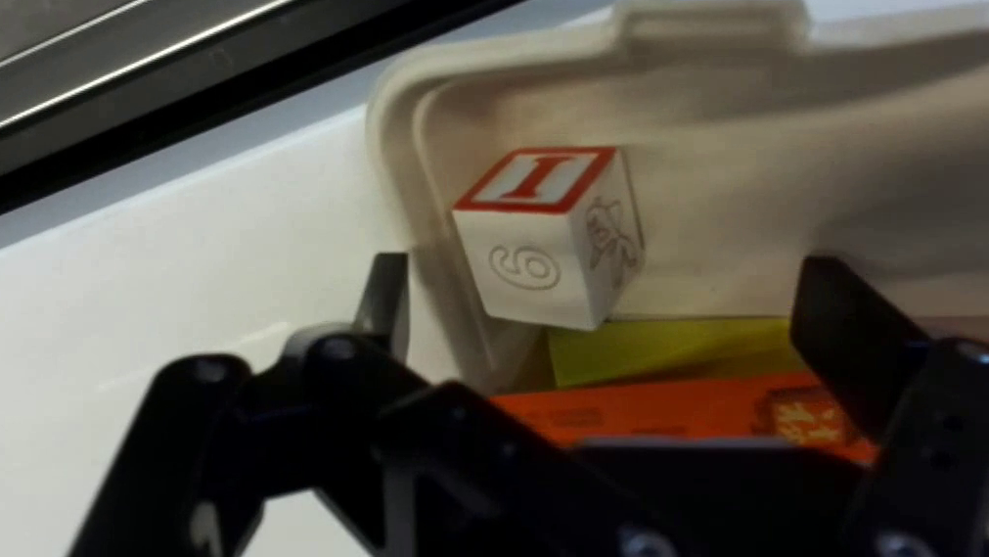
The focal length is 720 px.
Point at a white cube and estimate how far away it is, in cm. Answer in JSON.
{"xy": [543, 212], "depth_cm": 13.9}
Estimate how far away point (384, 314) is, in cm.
12.9
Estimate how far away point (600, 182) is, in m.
0.147
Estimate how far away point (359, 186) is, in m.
0.186
